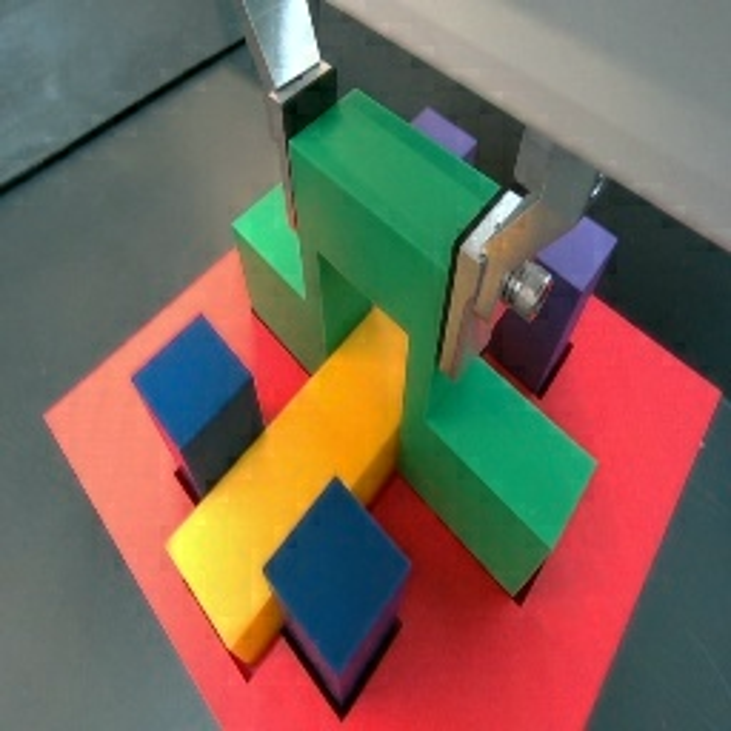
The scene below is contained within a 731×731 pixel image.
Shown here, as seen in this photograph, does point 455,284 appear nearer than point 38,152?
Yes

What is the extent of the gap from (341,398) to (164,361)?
66 millimetres

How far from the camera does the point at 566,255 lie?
0.578 ft

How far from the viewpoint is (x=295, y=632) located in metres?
0.146

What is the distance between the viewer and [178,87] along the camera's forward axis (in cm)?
41.4

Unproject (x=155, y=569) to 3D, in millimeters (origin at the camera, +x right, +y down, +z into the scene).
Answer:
(-80, 61, 176)

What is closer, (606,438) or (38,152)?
(606,438)

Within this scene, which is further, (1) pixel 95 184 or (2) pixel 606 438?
(1) pixel 95 184

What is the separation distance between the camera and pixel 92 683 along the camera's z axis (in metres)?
0.206

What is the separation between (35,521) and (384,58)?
397mm

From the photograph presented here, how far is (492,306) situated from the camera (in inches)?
4.31

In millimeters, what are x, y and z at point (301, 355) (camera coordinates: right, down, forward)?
(-27, -3, 211)

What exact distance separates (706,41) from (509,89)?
0.086 feet

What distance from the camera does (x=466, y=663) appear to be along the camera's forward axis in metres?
0.162

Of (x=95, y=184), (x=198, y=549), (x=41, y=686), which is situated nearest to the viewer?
(x=198, y=549)

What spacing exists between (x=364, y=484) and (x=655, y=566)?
0.172 m

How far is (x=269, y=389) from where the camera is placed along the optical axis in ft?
0.697

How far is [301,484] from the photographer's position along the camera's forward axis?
162mm

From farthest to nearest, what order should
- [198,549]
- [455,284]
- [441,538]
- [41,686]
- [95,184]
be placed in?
[95,184], [41,686], [441,538], [198,549], [455,284]

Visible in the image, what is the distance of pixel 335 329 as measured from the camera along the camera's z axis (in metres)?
0.189

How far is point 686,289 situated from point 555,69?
25.8 centimetres

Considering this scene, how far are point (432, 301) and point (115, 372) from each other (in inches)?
6.62

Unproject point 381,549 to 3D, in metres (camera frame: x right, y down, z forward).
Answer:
(0.007, 0.039, 0.124)
